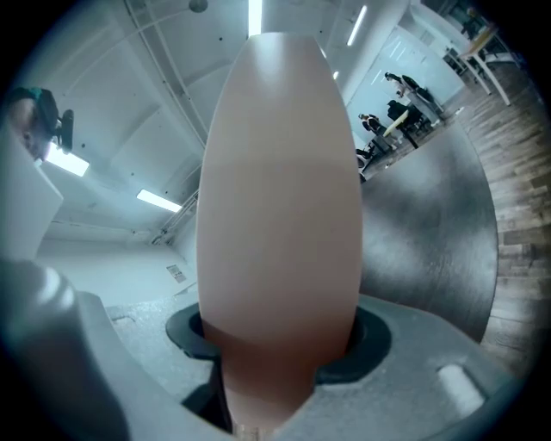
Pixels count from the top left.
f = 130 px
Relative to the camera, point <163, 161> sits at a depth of 6.8 ft.
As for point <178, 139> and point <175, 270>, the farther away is point <175, 270>.
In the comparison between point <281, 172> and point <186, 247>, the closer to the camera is point <281, 172>.
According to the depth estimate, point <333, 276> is 0.3 ft from the camera.
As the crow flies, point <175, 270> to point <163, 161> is 9.4 ft.
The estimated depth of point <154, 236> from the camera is 9.3 ft.
